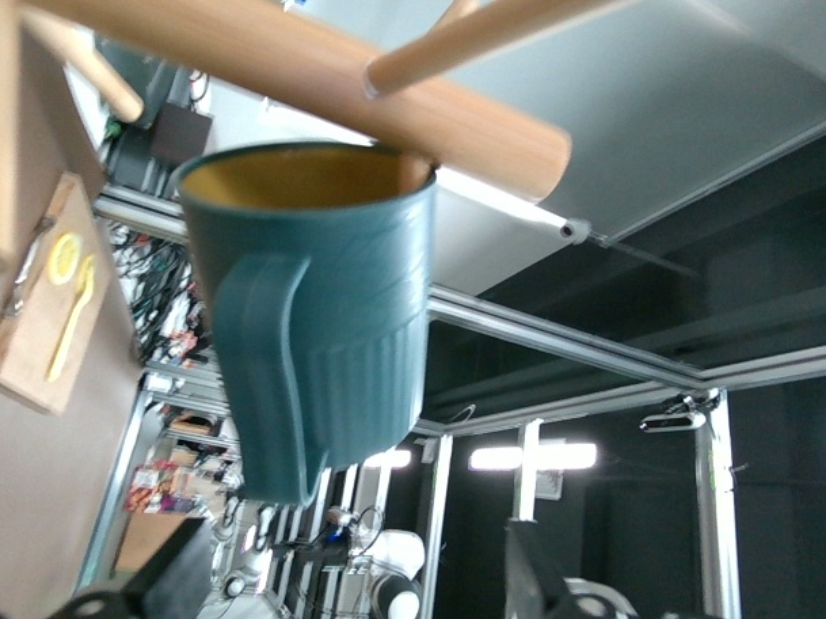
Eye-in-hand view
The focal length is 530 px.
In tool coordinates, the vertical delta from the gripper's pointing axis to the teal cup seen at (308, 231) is 9.0 cm up.
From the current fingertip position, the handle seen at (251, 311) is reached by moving 2.6 cm to the left, 7.0 cm up and 2.7 cm back.
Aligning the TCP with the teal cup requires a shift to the left.
